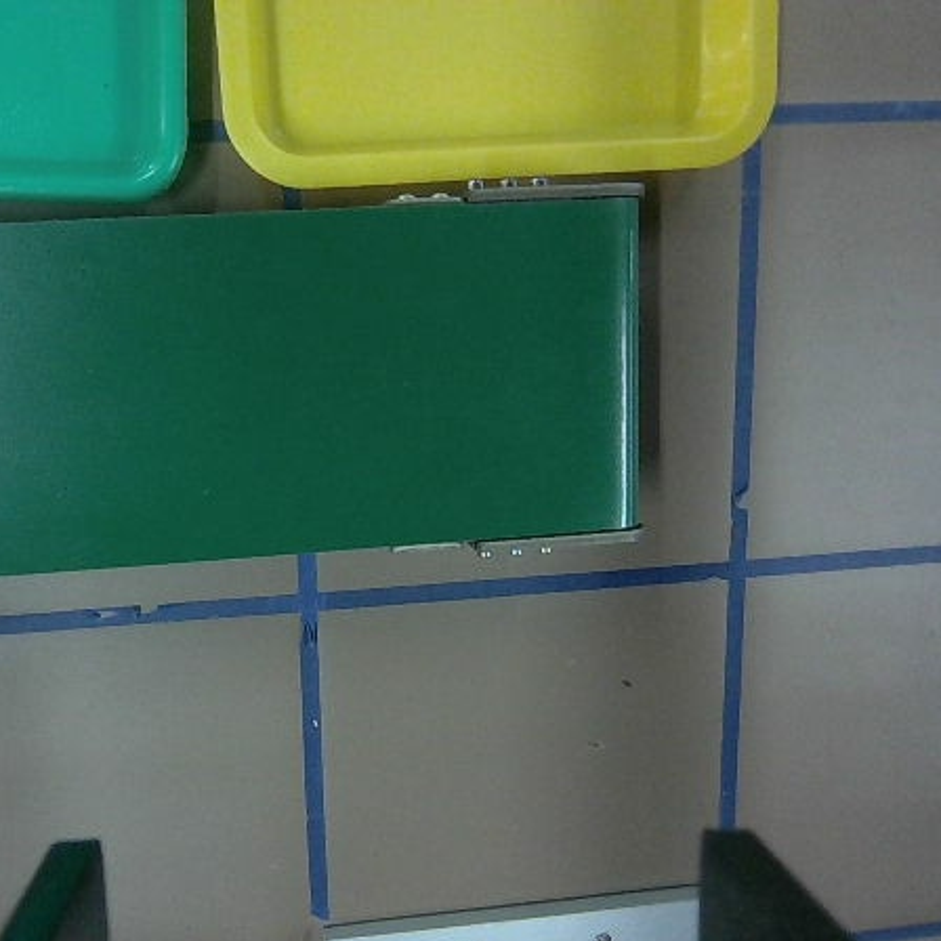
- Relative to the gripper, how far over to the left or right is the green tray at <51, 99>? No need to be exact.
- Left 141mm.
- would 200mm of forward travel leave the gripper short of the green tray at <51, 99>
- Yes.
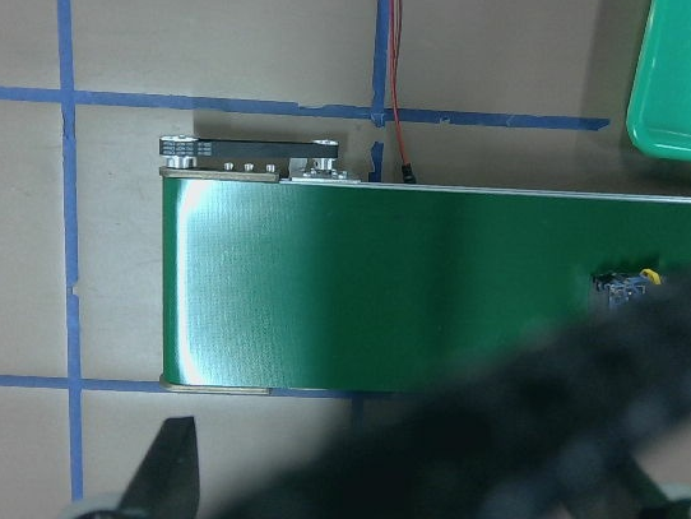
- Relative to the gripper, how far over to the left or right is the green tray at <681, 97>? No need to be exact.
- Right 271mm.
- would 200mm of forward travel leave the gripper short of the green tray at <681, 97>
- Yes.
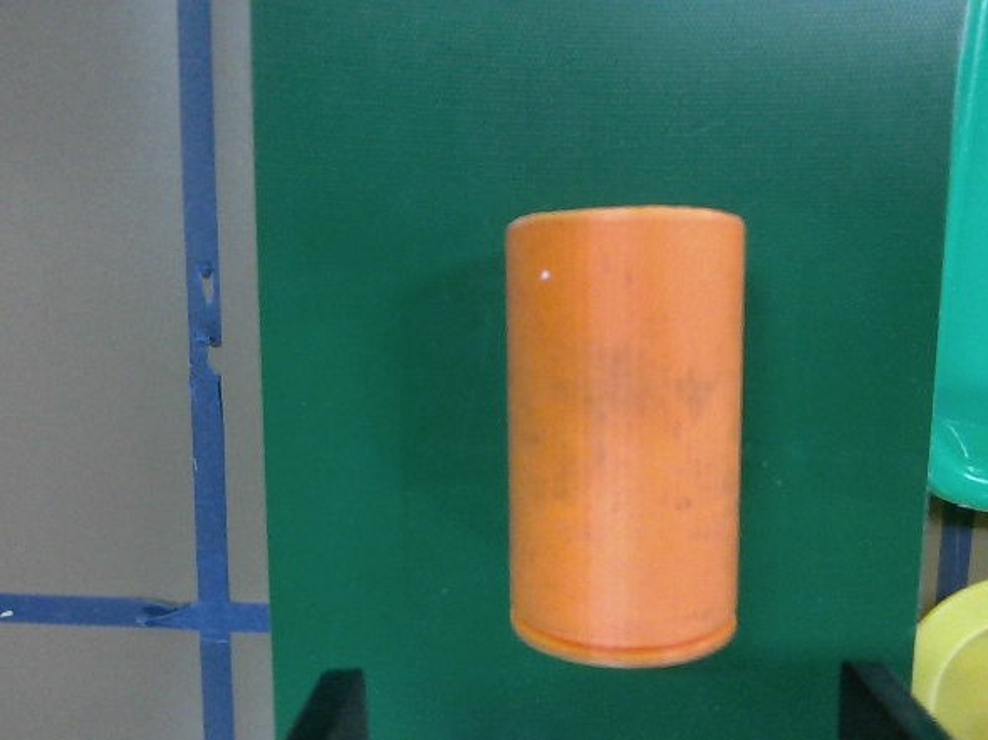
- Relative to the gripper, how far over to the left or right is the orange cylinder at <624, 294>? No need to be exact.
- Right 2mm.
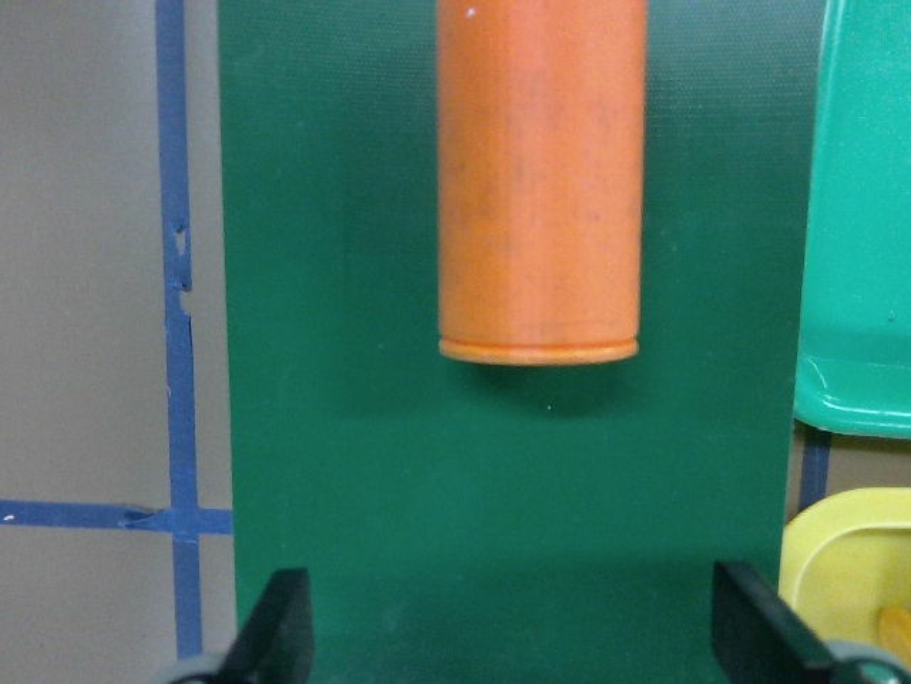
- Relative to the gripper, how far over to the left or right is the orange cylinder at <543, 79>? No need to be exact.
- Right 5mm.
